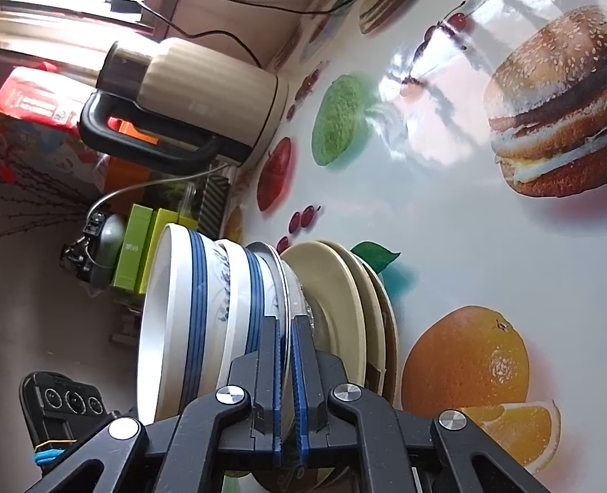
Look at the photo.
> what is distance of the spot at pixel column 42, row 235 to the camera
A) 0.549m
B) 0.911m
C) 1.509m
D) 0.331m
B) 0.911m
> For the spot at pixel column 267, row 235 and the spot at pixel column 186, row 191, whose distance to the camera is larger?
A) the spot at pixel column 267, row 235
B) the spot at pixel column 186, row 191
B) the spot at pixel column 186, row 191
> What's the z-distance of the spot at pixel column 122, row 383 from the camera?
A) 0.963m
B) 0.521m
A) 0.963m
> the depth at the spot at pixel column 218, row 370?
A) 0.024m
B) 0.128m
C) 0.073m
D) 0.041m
B) 0.128m
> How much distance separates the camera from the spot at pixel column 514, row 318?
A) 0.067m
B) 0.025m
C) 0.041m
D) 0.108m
D) 0.108m
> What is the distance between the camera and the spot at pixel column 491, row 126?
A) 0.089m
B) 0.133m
B) 0.133m
